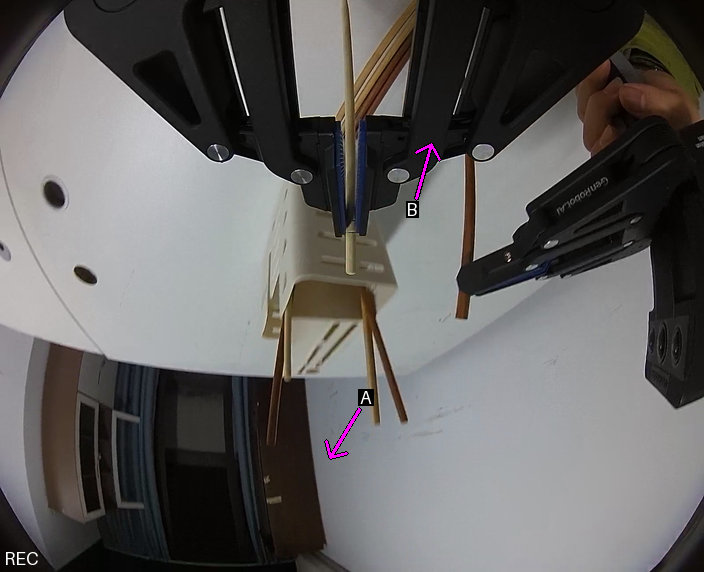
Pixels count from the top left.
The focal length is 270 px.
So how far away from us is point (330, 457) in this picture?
Roughly 1.64 m from the viewpoint.

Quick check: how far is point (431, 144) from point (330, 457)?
About 1.99 m, straight-line.

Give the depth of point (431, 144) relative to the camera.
0.06 m from the camera.

